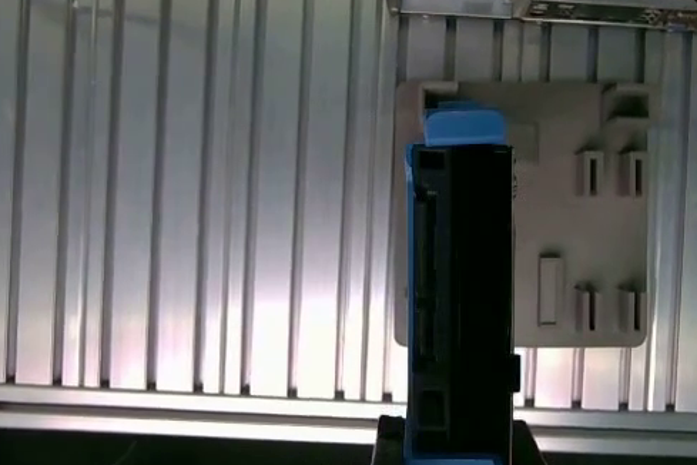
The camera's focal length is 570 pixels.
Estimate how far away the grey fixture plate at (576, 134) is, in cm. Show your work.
True span ≈ 21.6 cm
Edges: (520, 345), (524, 83)
Apparent span = √((524 − 520)² + (345 − 83)²) = 262 px
Distance = focal length × true span ÷ apparent span = 570 × 21.6 ÷ 262 = 47.0 cm
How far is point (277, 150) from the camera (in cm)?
47.1
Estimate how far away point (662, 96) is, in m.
0.47
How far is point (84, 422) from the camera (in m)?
0.47
